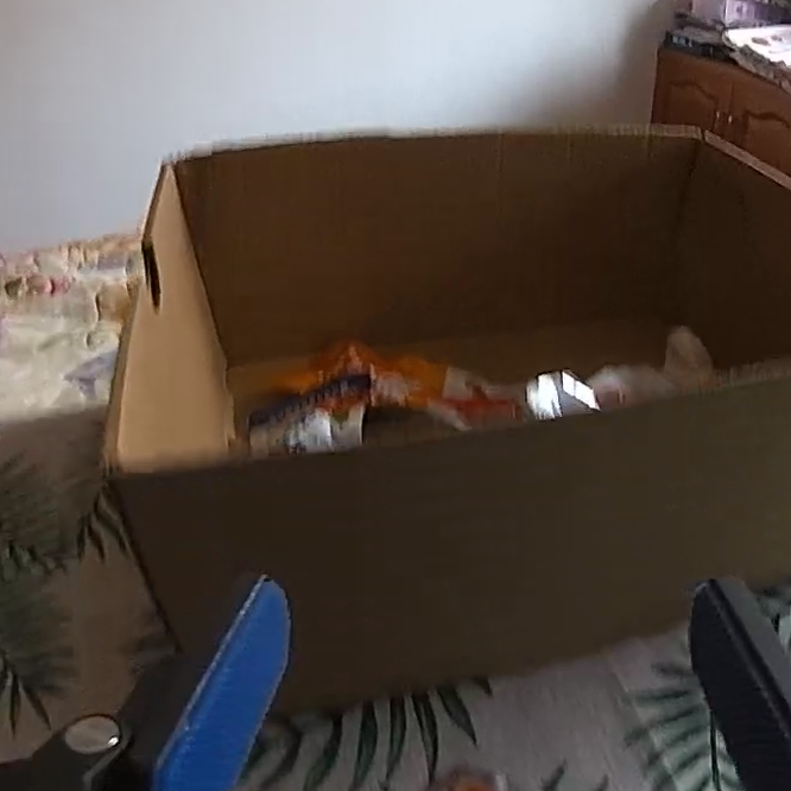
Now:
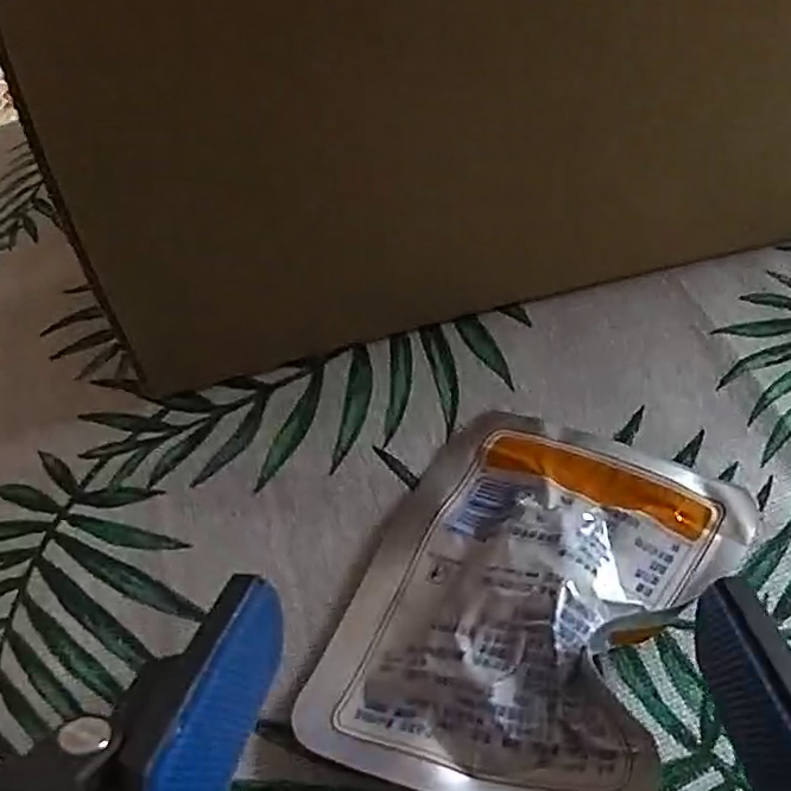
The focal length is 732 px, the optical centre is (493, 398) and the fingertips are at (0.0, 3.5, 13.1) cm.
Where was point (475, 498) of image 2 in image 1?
out of view
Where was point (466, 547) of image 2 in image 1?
out of view
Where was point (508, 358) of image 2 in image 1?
[475, 721]
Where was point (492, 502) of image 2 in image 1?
out of view
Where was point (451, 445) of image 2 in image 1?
[432, 788]
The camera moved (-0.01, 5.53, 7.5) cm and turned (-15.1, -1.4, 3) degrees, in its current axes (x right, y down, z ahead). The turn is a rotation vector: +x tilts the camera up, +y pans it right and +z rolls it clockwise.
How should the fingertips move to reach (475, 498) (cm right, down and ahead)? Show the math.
Same point in image 1: out of view, so can't triangulate
Depth by eye ≈ 13.9 cm
Right of the camera = (x − centre x) × depth ÷ focal length = (475 − 493) × 13.9 ÷ 732 = -0.3 cm
Down from the camera = (y − centre y) × depth ÷ focal length = (498 − 398) × 13.9 ÷ 732 = 1.9 cm
From the fingertips = (right, down, depth) − fingertips = (-0.3, 1.9, 13.9) − (0.0, 3.5, 13.1) = (-0.3, -1.6, 0.8) cm
Between the fingers? maybe
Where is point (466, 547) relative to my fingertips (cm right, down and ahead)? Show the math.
Same point in image 1: out of view, so can't triangulate
Depth by eye ≈ 13.0 cm
Right of the camera = (x − centre x) × depth ÷ focal length = (466 − 493) × 13.0 ÷ 732 = -0.5 cm
Down from the camera = (y − centre y) × depth ÷ focal length = (547 − 398) × 13.0 ÷ 732 = 2.6 cm
From the fingertips = (right, down, depth) − fingertips = (-0.5, 2.6, 13.0) − (0.0, 3.5, 13.1) = (-0.5, -0.9, -0.1) cm
Between the fingers? yes
